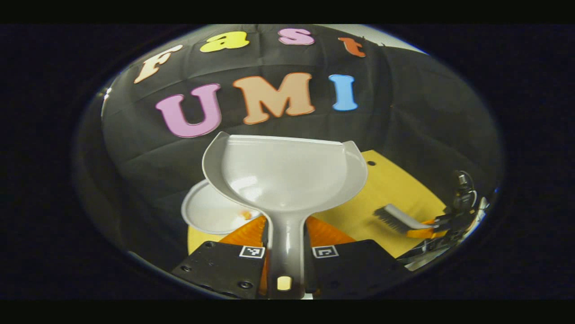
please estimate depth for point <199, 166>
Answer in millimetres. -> about 621 millimetres
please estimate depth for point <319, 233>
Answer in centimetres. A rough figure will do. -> about 10 centimetres
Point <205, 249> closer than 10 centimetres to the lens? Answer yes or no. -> yes
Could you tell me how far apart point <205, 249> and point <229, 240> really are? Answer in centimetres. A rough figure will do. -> about 2 centimetres
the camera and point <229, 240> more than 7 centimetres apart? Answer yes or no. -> yes
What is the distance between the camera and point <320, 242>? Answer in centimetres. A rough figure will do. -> about 9 centimetres
